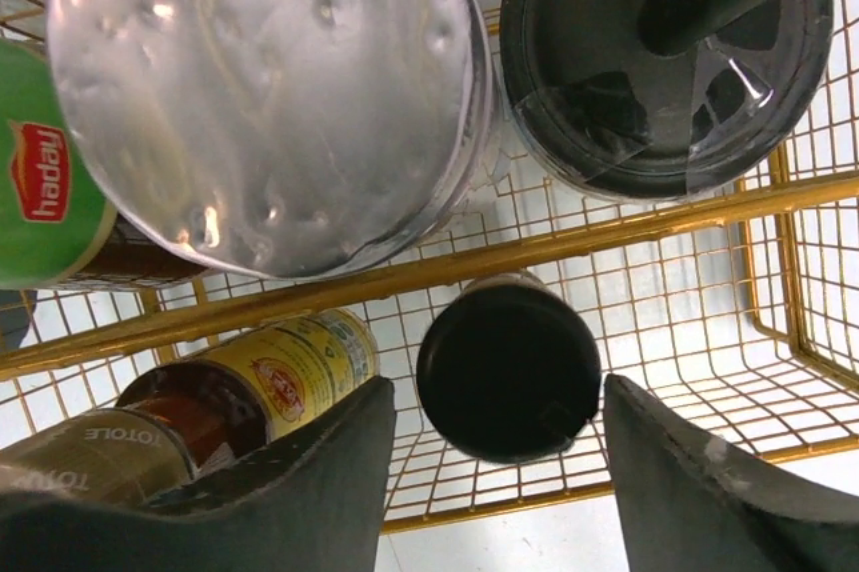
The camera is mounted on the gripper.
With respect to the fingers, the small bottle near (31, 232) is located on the left.
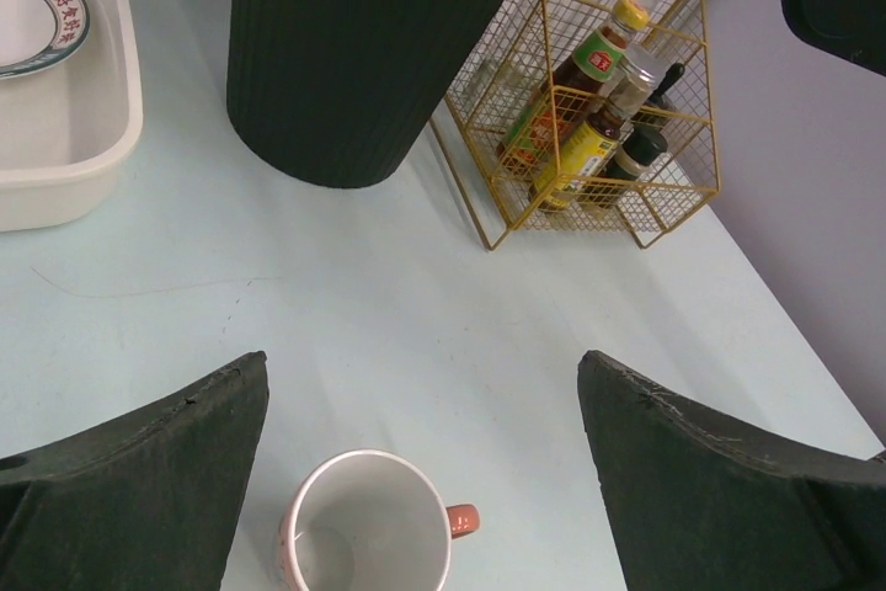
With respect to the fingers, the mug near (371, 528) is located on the left.
